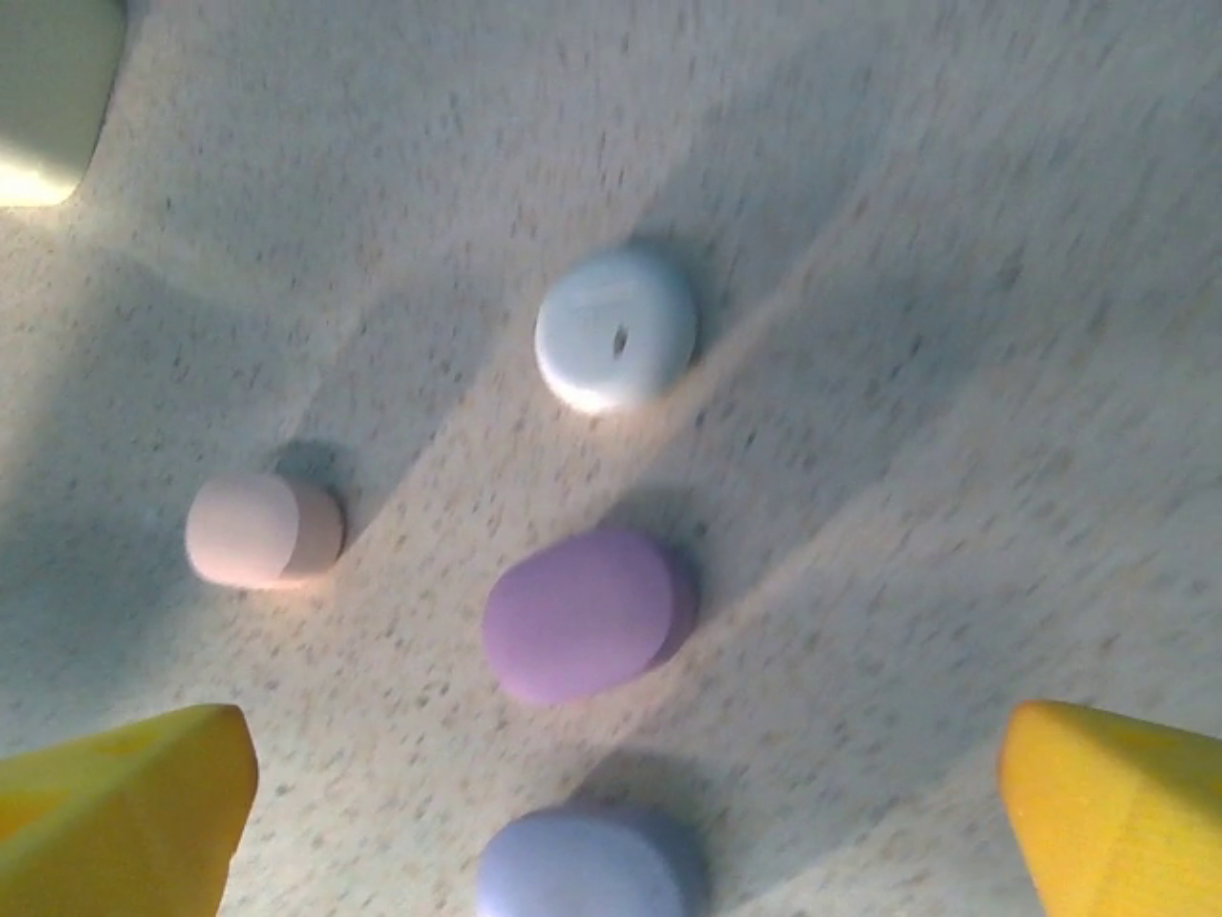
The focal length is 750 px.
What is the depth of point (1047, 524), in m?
0.174
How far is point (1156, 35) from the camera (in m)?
0.180
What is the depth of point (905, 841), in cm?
17.5
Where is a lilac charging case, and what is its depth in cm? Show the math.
Pixel: (596, 610)
Edge pixels: (490, 659), (686, 569)
Apparent size = sqrt((686 - 490)**2 + (659 - 569)**2) = 216 px
True size ~ 5.9 cm
Distance = focal length * true size / apparent size = 750 * 5.9 / 216 = 20.5 cm
